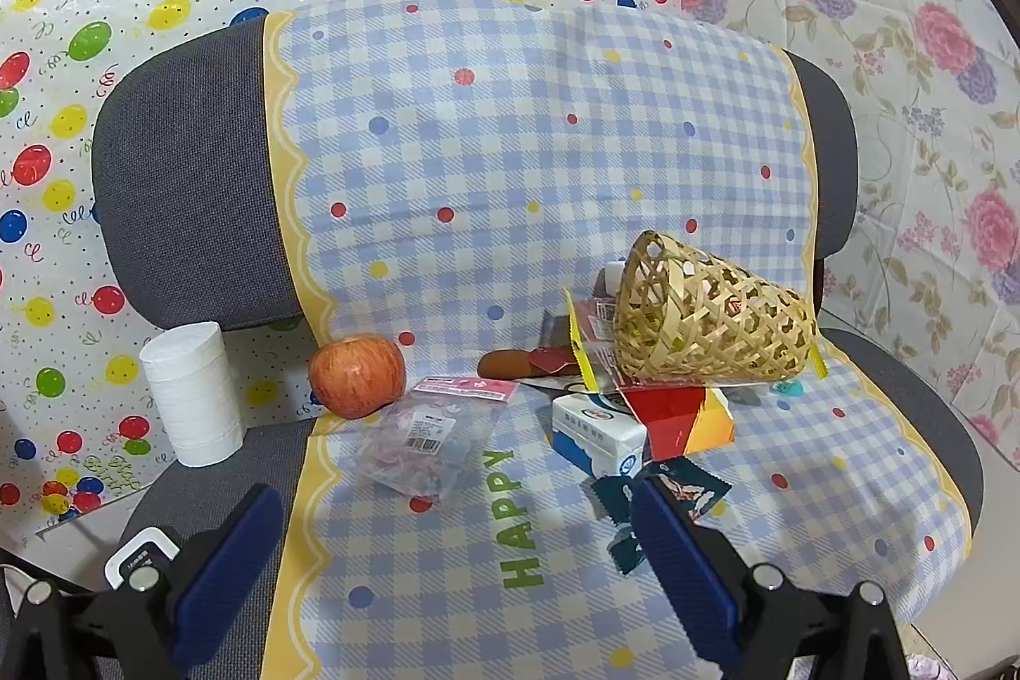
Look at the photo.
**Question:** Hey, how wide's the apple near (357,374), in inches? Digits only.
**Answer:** 3.1

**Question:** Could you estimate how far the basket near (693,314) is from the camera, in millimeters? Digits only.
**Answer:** 217

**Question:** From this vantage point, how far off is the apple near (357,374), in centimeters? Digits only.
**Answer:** 34.1

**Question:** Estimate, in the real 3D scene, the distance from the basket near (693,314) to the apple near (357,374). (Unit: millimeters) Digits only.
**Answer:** 248

